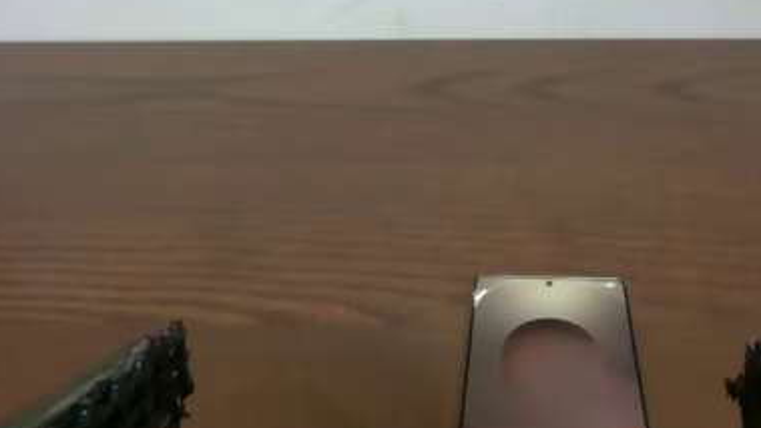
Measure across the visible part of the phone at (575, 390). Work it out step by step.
Real size ~ 7.8 cm
Edges: (464, 390), (641, 390)
Size in the image = 641 - 464 = 177 px
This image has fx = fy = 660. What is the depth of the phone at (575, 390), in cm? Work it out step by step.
Depth = focal length * real size / size in the image = 660 * 7.8 / 177 = 29.1 cm
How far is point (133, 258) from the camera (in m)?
0.361
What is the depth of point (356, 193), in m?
0.412
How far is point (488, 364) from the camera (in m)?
0.298
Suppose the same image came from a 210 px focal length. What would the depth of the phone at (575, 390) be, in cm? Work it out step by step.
Depth = focal length * real size / size in the image = 210 * 7.8 / 177 = 9.3 cm
